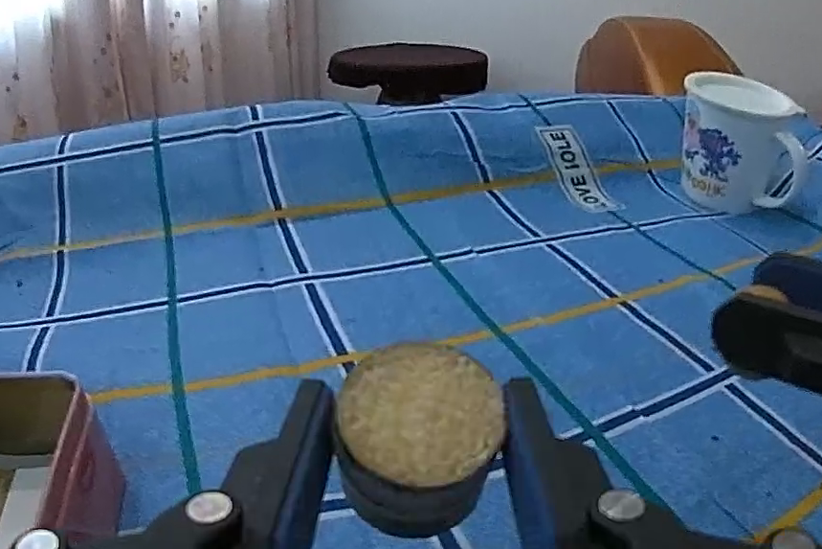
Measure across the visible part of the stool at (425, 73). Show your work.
Actual size: about 58.7 cm
Edges: (327, 73), (487, 73)
Size in pixels = 487 - 327 = 160 px
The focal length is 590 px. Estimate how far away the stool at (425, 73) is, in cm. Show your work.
Distance = focal length * actual size / size in pixels = 590 * 58.7 / 160 = 216.5 cm
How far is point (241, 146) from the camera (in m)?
0.409
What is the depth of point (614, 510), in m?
0.075
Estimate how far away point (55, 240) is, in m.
0.348
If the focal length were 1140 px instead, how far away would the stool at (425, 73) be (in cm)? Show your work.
Distance = focal length * actual size / size in pixels = 1140 * 58.7 / 160 = 418.2 cm
